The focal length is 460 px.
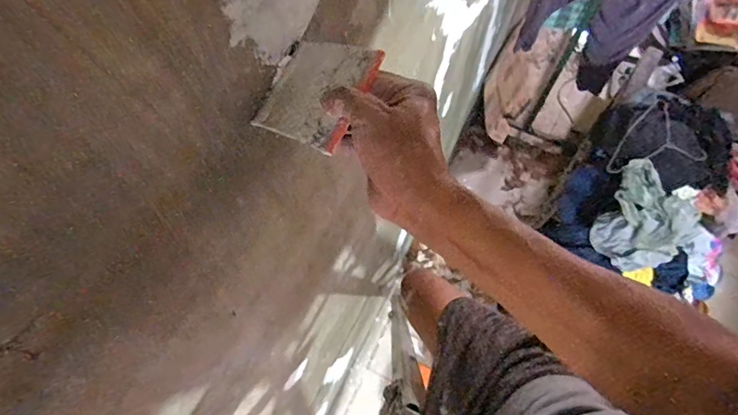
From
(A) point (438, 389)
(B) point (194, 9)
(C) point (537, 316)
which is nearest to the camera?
(B) point (194, 9)

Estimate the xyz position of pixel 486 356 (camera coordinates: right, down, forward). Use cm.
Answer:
(13.4, 16.8, 52.7)

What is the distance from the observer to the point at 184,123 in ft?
0.971

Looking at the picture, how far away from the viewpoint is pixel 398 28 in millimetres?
639

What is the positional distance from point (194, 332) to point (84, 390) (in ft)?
0.400

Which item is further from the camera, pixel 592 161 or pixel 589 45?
pixel 589 45

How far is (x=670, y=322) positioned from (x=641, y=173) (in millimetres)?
1424

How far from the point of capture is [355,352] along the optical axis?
2.162m

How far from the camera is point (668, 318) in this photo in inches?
10.53

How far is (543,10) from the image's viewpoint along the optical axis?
1.944m

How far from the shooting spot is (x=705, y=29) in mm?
2118

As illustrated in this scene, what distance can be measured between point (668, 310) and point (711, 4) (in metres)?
2.517

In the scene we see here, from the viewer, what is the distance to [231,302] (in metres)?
0.509

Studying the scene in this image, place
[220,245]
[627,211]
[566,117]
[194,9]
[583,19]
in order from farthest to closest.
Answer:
1. [566,117]
2. [583,19]
3. [627,211]
4. [220,245]
5. [194,9]

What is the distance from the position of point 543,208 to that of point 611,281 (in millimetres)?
1884

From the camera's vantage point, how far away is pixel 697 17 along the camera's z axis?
2.118 metres

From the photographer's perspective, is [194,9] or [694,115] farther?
[694,115]

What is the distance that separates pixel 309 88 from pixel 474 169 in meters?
2.210

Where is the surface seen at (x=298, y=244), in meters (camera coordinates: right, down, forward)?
(-0.097, 0.050, 0.628)

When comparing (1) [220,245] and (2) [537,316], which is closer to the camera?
(2) [537,316]

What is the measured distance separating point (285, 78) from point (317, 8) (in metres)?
0.069

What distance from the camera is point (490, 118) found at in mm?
2378

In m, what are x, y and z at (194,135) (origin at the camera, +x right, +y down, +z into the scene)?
(-0.118, -0.049, 0.310)
